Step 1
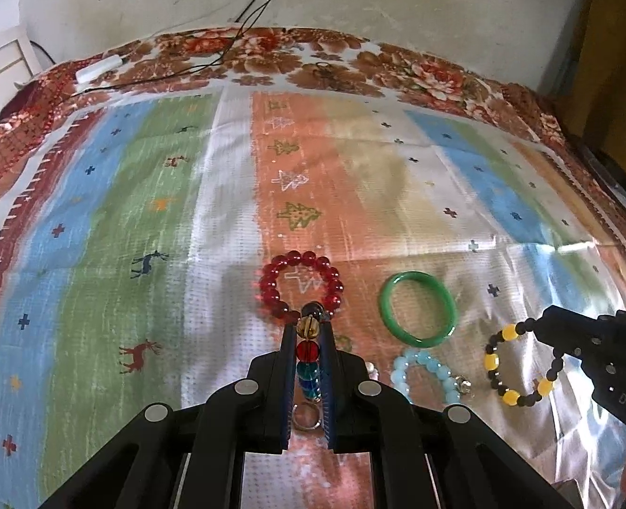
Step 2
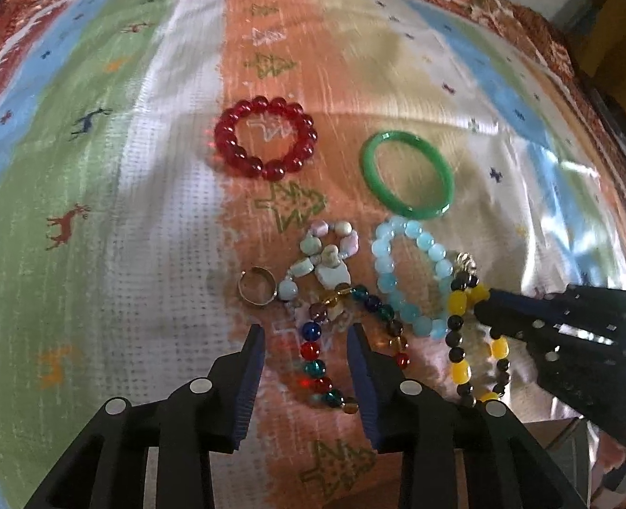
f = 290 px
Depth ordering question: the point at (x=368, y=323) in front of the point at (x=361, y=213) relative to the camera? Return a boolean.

True

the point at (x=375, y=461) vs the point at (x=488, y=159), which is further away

I think the point at (x=488, y=159).

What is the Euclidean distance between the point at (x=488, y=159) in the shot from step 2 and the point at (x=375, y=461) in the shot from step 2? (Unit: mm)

That's roughly 262 millimeters.

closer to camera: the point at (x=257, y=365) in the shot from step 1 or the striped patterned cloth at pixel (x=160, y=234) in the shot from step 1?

It's the point at (x=257, y=365) in the shot from step 1.

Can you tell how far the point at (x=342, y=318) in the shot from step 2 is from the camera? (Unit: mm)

About 149 millimeters.

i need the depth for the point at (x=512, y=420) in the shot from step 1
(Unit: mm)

175 millimeters or so.

